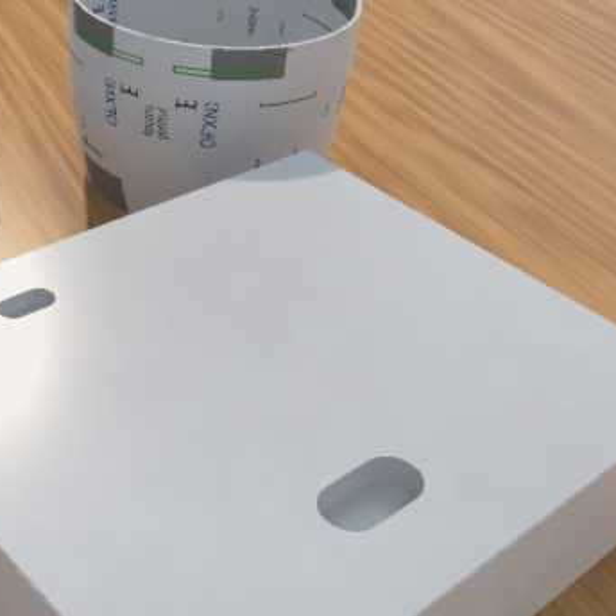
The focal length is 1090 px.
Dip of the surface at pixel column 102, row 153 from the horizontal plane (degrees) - 82 degrees
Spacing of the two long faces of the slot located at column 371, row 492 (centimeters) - 1.4 cm
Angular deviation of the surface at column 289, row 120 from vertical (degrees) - 3 degrees
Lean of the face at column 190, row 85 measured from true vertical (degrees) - 1 degree
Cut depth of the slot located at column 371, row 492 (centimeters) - 0.8 cm
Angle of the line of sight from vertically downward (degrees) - 55 degrees
